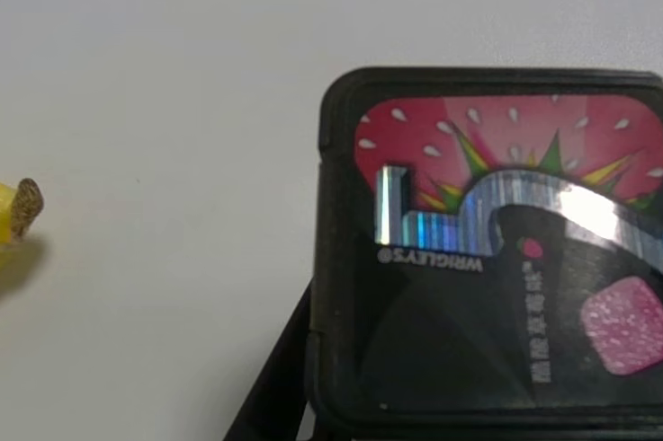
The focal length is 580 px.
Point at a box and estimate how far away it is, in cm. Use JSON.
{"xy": [514, 252], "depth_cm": 7.8}
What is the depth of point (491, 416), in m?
0.073
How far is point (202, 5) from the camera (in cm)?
17.1
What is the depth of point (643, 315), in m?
0.077
